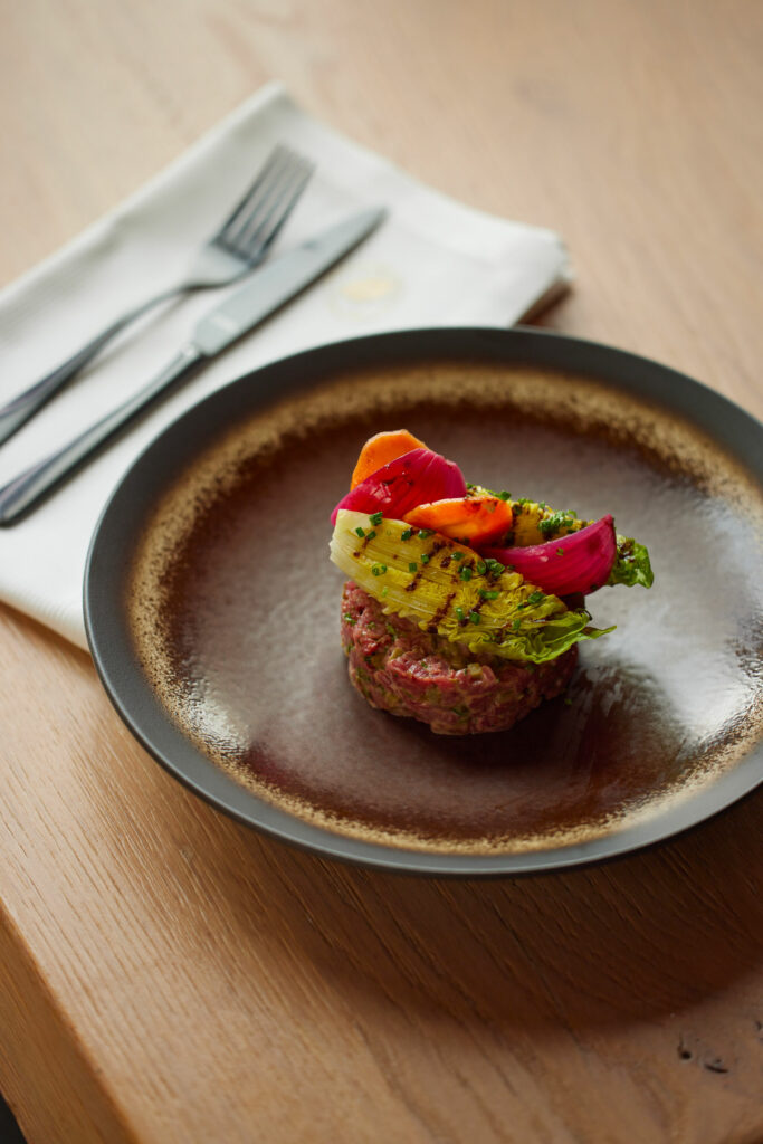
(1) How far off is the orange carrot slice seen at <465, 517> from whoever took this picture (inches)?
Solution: The depth is 22.6in.
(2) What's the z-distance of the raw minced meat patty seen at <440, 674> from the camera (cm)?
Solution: 57.5cm.
